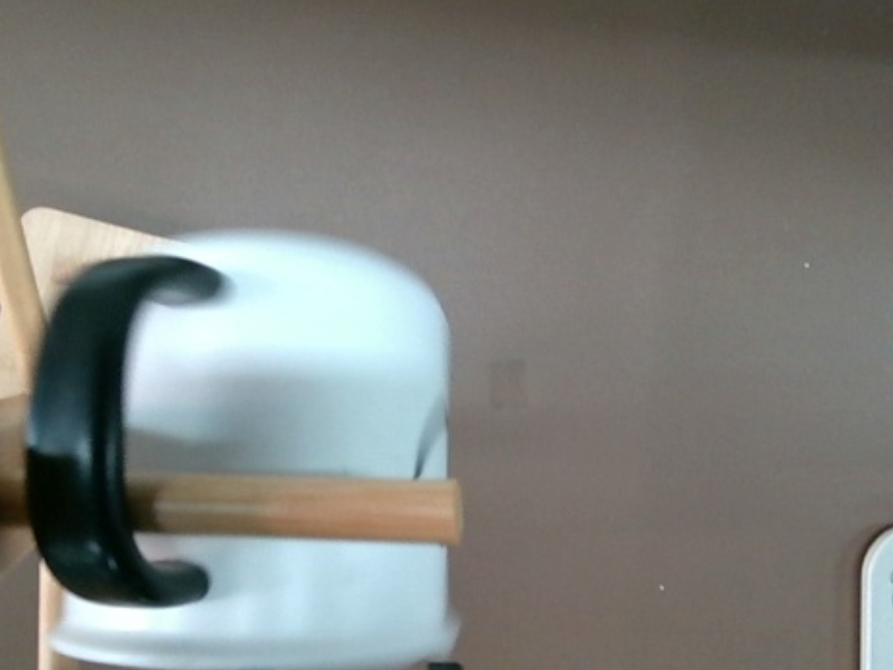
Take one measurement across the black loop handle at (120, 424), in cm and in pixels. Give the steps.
Physical size ≈ 5.6 cm
Opposite edges: (111, 603), (129, 258)
Apparent size = sqrt((129 - 111)^2 + (603 - 258)^2) = 345 px
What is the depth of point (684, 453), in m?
0.49
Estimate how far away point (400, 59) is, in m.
0.42
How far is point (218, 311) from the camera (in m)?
0.14
